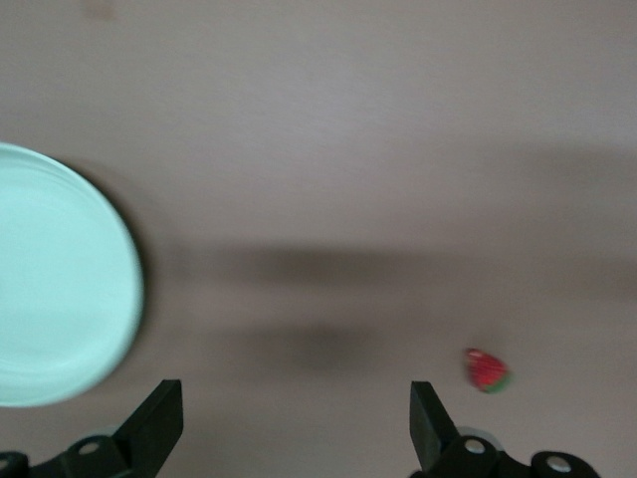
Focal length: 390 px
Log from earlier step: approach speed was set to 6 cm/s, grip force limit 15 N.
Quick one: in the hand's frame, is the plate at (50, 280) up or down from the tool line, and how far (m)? up by 0.021
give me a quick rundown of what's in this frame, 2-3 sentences A round mint-coloured plate is partly cut off at the left edge, and a small red strawberry with a green top sits at the lower right. Two black gripper fingers come in from the bottom edge. The greyish-brown surface is otherwise empty, with some blurry shadows across it.
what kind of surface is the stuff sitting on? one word Tabletop
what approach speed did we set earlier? The approach speed was set to 6 cm/s.
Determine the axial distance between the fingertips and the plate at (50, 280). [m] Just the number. 0.141
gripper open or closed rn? Open, fingers spread apart
